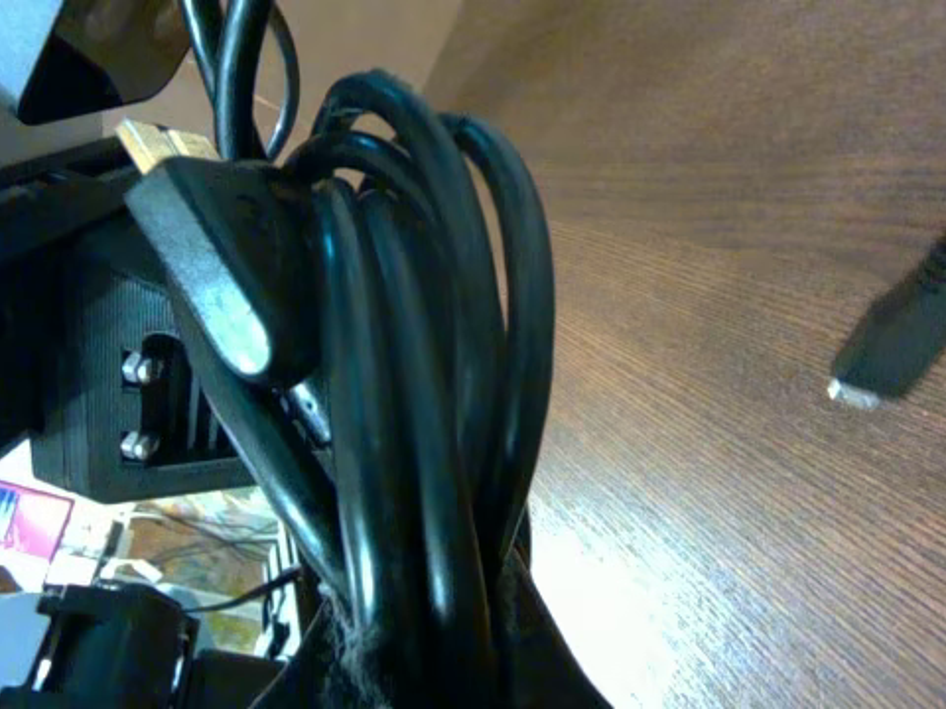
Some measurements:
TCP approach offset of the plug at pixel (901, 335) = 9.9 centimeters.
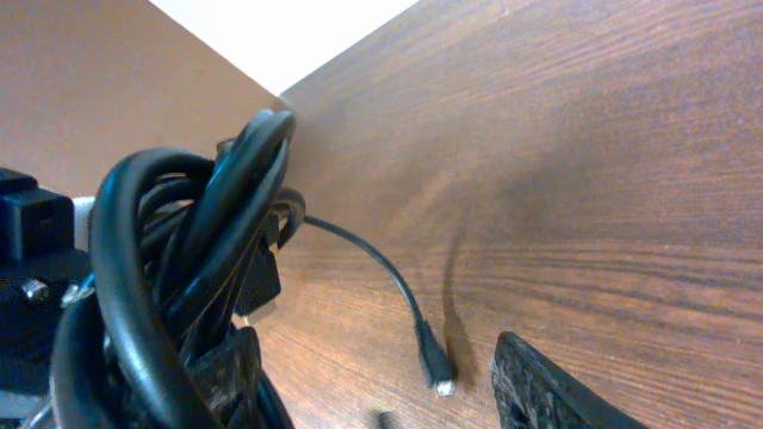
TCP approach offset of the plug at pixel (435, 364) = 9.8 centimeters.
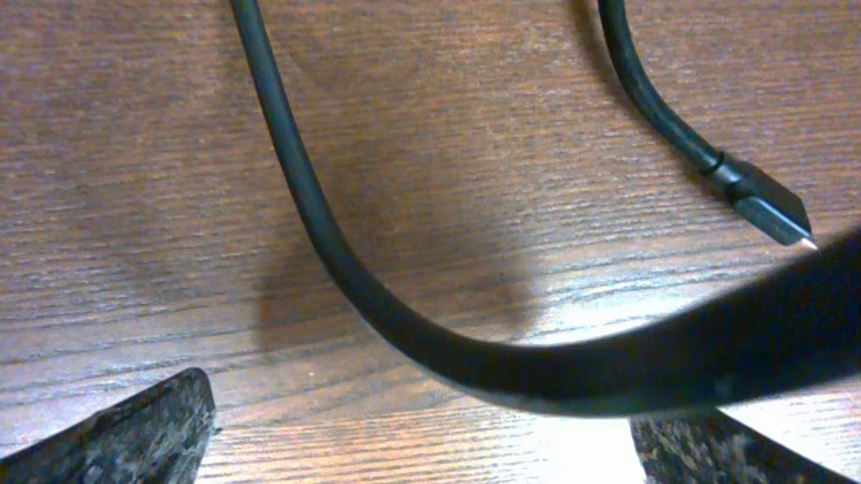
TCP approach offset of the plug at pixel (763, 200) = 3.8 centimeters.
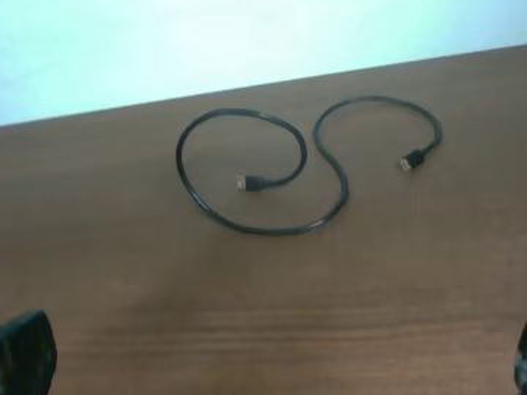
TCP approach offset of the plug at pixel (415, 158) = 37.6 centimeters.
